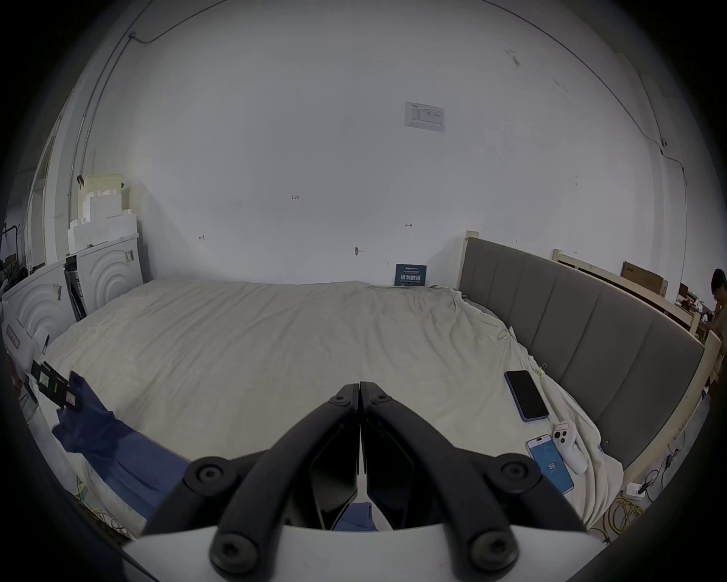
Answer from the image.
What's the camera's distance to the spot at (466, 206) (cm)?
The camera is 107.1 cm from the spot at (466, 206).

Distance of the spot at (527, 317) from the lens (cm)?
55.6 cm, roughly.

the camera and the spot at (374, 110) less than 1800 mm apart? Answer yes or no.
Yes.

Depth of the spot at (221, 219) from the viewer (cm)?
It's 105.0 cm away.

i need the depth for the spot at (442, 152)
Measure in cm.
It's about 96.5 cm away.

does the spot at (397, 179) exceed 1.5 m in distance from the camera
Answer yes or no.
No.

